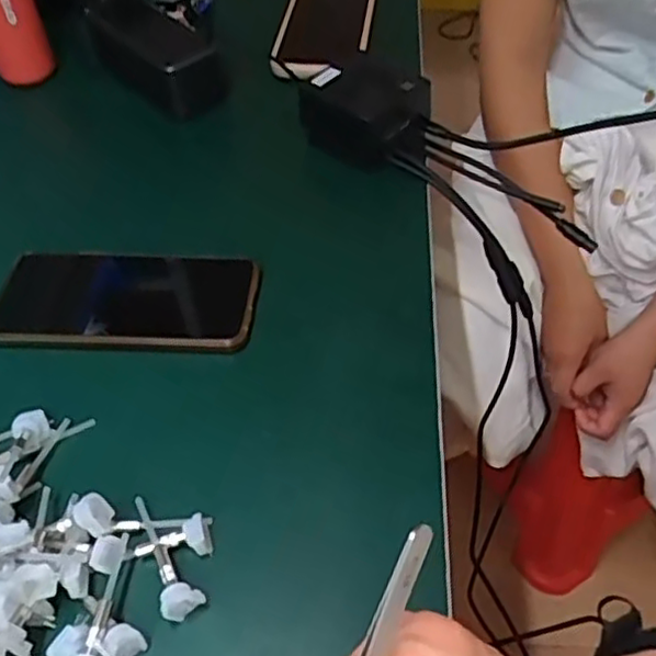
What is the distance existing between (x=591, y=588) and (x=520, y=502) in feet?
0.588

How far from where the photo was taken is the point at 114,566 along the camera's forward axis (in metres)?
0.348

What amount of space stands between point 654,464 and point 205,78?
52.7cm

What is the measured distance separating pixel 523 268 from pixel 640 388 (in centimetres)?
16.9

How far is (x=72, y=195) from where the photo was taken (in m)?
0.684

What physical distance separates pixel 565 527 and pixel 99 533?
2.730ft

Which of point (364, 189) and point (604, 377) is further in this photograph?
point (604, 377)

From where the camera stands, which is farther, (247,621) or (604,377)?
(604,377)

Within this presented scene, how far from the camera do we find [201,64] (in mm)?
580

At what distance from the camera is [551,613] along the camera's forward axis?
3.493 feet

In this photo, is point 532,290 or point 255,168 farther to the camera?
point 532,290

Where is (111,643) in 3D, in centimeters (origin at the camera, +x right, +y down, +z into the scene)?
(-9.5, 13.9, 32.1)

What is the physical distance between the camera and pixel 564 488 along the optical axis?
991 millimetres

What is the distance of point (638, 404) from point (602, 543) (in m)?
0.397

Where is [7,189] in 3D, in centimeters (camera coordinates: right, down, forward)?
(-30.1, -13.0, 70.2)

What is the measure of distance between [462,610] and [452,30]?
1.613 meters

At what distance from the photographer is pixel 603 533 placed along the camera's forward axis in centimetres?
101.7

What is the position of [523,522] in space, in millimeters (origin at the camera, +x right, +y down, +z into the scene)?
(283, 281, 1034)

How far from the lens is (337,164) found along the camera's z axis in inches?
22.48

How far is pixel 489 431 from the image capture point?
72.1 cm

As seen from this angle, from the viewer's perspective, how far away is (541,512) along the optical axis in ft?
3.341

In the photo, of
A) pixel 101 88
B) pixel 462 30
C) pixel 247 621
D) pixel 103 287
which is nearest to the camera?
pixel 247 621

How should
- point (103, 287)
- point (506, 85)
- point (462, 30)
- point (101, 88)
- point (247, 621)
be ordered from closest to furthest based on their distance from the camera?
point (247, 621), point (103, 287), point (101, 88), point (506, 85), point (462, 30)
